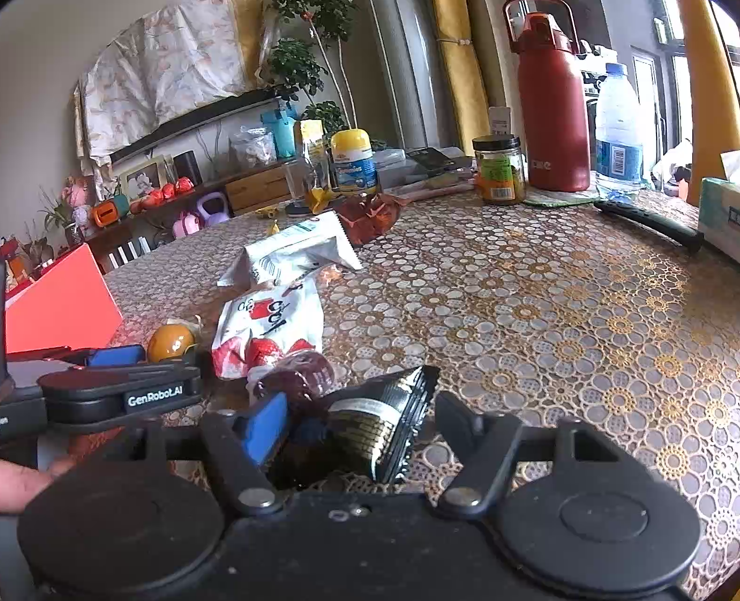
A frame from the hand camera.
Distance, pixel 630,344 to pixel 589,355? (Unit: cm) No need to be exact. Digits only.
3
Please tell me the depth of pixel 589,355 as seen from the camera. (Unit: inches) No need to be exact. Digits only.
7
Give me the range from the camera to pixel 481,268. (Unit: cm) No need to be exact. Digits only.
28
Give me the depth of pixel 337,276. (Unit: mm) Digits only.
303
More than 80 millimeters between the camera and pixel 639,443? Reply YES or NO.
YES.
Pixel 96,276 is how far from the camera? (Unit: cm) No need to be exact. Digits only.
30
